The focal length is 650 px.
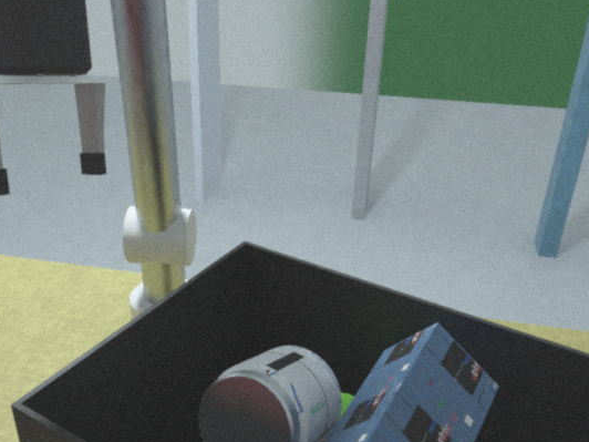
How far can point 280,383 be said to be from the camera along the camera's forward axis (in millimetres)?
482

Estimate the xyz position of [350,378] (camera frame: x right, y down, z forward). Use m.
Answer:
(0.058, 0.165, 0.678)

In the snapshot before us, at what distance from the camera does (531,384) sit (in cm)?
57.1

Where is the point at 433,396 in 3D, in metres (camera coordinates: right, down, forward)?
(0.106, 0.135, 0.499)

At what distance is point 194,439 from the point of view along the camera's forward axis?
0.69 metres

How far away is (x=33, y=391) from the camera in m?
0.47

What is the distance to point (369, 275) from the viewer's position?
257.2 cm

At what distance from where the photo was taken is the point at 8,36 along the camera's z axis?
1.396 ft

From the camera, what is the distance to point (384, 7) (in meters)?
2.59

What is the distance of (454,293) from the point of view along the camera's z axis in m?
2.48

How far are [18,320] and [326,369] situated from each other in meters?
0.56

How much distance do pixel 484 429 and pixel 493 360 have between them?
8.0 cm

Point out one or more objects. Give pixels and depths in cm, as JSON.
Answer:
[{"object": "jar", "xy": [269, 412], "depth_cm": 46.9}]
